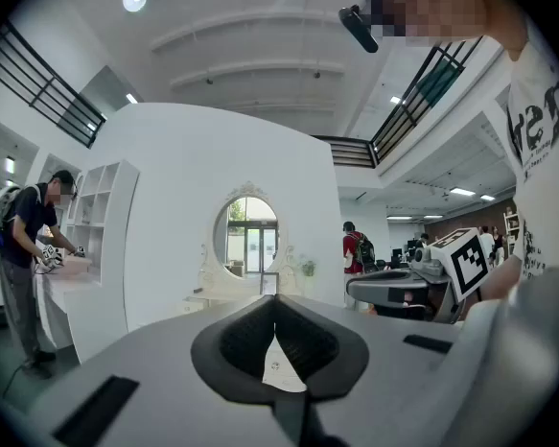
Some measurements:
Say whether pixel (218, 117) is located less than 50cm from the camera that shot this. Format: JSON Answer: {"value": false}
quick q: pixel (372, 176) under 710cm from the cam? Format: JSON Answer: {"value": true}
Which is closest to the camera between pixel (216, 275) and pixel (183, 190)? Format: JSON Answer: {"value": "pixel (216, 275)"}
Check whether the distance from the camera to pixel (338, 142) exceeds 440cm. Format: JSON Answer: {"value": false}
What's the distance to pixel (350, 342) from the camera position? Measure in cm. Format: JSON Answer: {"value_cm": 4.8}
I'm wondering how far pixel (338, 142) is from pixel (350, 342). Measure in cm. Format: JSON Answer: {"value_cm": 409.5}
